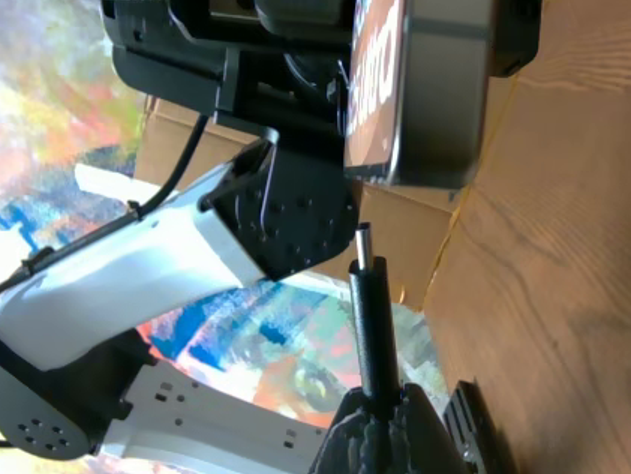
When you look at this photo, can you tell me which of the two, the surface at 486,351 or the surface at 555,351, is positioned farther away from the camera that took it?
the surface at 486,351

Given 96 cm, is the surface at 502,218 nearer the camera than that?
yes

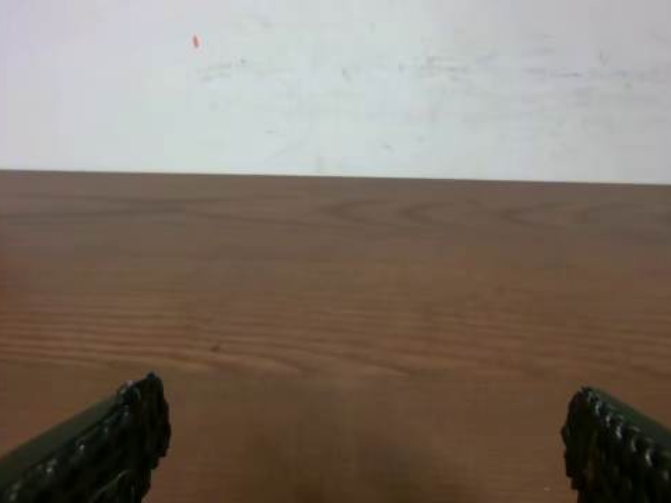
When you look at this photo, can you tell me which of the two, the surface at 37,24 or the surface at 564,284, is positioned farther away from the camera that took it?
the surface at 37,24

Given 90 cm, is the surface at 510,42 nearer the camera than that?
yes

